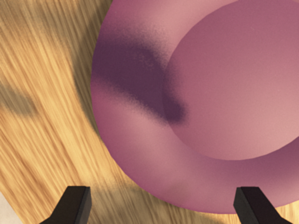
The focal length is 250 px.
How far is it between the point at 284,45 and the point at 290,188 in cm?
9.7

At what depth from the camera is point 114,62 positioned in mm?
124

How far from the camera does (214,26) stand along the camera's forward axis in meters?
0.127

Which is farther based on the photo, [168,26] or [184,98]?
[184,98]

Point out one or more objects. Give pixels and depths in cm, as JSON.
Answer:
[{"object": "plate", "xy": [201, 98], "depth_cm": 14.5}]

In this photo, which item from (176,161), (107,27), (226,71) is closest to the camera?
(107,27)

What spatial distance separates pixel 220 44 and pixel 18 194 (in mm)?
172

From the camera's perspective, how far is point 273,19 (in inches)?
4.96

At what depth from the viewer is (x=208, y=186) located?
0.546 ft

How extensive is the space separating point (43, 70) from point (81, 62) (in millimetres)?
22

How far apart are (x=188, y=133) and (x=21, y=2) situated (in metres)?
0.117

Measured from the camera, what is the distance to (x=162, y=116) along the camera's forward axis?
0.488 feet

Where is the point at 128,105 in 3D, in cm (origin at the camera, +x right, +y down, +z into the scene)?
(-1.2, -0.4, 13.8)

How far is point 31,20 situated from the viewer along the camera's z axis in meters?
0.127

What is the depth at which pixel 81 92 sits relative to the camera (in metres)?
0.146

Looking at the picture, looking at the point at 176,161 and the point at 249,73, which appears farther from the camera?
the point at 176,161

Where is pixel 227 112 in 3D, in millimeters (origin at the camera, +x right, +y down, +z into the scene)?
(47, 0, 149)

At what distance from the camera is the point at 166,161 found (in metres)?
0.157
